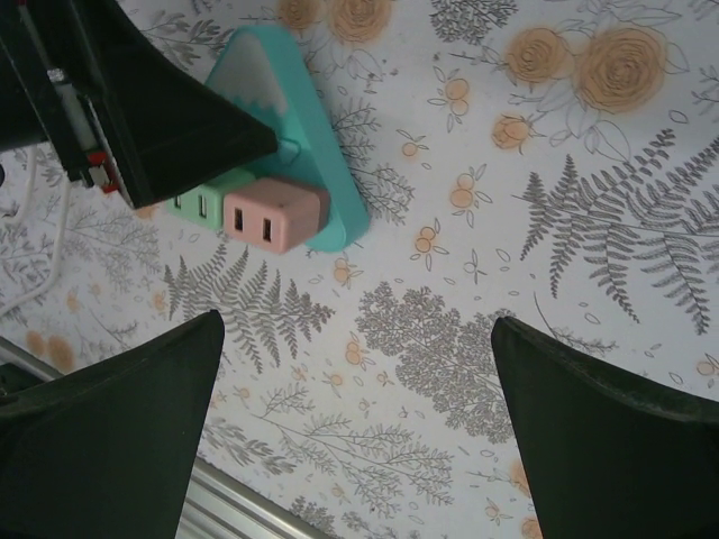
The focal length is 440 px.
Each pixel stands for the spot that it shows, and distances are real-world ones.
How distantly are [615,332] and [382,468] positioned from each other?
18.6cm

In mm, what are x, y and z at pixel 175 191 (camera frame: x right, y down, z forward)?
(-87, -36, 207)

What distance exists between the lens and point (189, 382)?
12.1cm

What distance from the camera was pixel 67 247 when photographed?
1.352 feet

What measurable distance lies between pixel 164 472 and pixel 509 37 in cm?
24.8

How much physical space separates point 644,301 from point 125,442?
247 mm

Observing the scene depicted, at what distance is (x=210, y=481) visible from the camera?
40.2 centimetres

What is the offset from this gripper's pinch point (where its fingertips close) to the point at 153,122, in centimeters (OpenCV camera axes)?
(-9.3, -8.5, 5.0)

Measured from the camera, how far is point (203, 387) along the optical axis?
132mm

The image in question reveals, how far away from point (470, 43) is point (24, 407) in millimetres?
252

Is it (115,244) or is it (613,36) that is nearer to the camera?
(613,36)

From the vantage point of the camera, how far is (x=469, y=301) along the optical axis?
272mm

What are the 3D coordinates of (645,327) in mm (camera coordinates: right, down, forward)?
(153, 32, 237)

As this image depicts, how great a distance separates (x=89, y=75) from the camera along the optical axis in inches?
6.96

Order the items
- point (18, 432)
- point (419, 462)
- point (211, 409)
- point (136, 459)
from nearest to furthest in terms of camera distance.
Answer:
1. point (18, 432)
2. point (136, 459)
3. point (419, 462)
4. point (211, 409)

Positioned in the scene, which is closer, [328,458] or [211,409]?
[328,458]

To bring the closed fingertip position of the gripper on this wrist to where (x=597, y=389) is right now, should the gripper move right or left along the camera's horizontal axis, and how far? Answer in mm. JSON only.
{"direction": "right", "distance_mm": 47}

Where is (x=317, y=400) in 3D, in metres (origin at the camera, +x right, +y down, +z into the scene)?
(-0.034, 0.100, 0.334)

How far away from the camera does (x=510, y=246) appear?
25.5 centimetres

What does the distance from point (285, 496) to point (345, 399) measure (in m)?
0.12

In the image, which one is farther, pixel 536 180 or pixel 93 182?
pixel 536 180

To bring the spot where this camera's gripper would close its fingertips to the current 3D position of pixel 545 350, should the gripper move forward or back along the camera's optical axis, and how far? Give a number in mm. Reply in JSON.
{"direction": "back", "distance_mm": 41}

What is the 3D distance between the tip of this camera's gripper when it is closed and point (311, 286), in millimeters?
169

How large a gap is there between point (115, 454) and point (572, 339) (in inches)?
9.37

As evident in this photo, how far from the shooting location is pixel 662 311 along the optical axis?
0.23m

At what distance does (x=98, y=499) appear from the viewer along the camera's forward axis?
8.0 centimetres

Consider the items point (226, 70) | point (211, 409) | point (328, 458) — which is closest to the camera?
point (226, 70)
